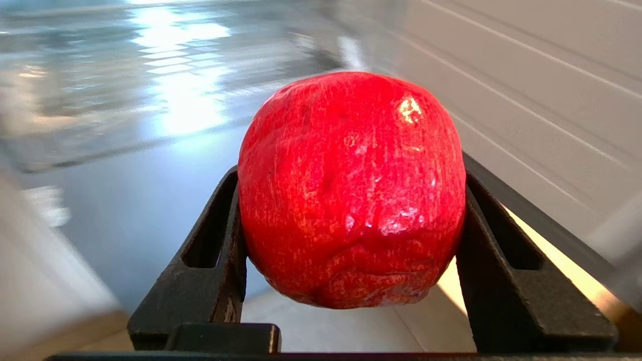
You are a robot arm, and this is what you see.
the surface at (x=569, y=111) vs the surface at (x=390, y=318) closest = The surface at (x=569, y=111)
the surface at (x=111, y=25) or the surface at (x=158, y=236) in front = The surface at (x=111, y=25)
far object the surface at (x=100, y=21) vs the surface at (x=105, y=322) = The surface at (x=105, y=322)
camera depth of the surface at (x=455, y=342) = 101 cm
